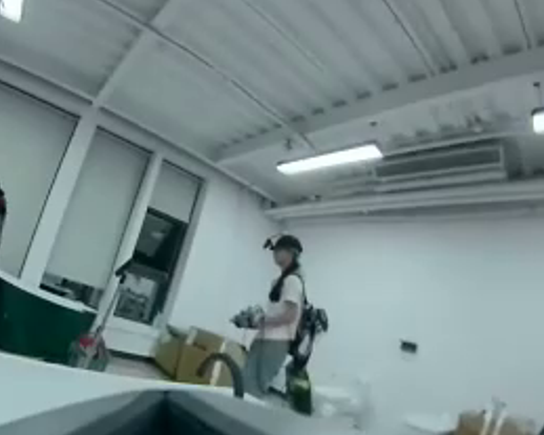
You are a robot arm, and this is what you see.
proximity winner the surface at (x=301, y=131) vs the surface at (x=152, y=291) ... the surface at (x=301, y=131)
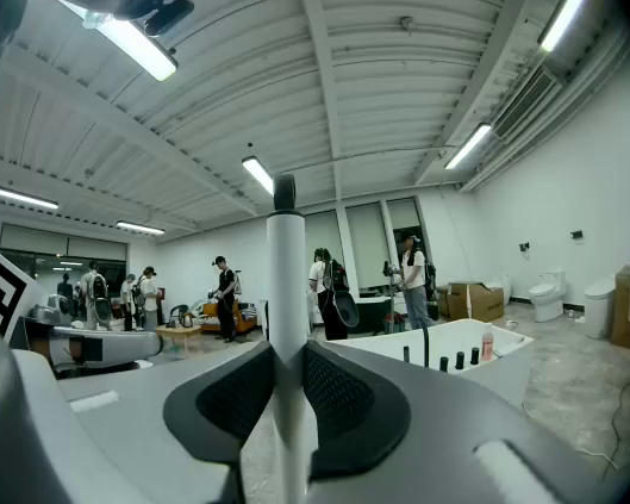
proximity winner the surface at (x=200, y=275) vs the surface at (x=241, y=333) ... the surface at (x=241, y=333)
